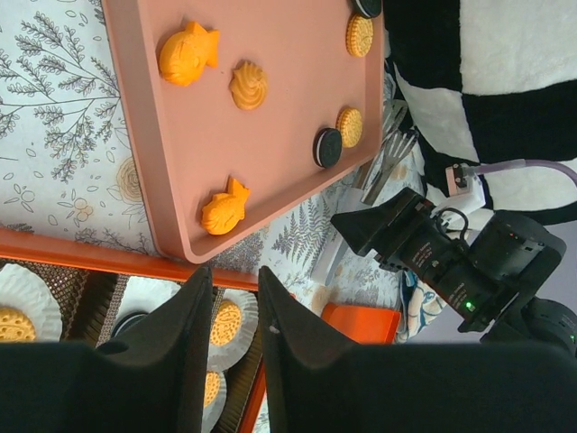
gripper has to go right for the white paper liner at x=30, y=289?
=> No
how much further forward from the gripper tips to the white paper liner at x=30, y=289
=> About 0.052 m, forward only.
